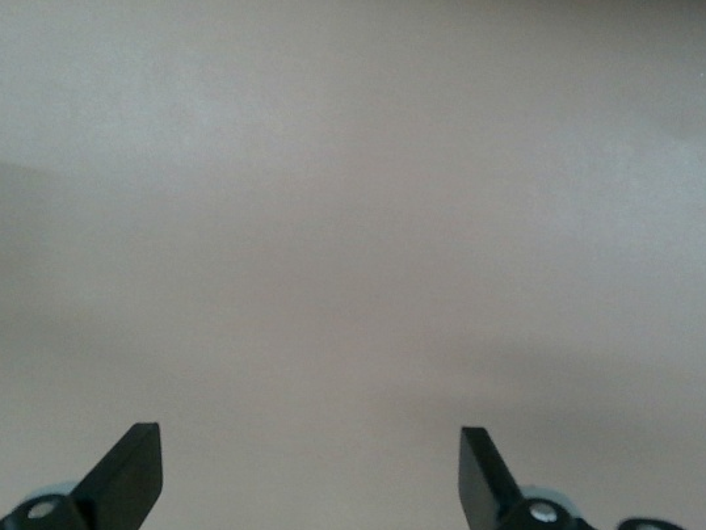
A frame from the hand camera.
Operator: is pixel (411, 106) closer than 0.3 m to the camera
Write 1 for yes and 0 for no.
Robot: 0
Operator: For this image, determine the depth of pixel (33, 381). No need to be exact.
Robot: 0.60 m
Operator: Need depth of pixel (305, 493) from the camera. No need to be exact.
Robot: 0.61 m
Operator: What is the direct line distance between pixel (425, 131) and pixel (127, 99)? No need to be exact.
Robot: 0.34 m
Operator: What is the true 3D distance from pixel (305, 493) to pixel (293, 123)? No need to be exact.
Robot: 0.43 m
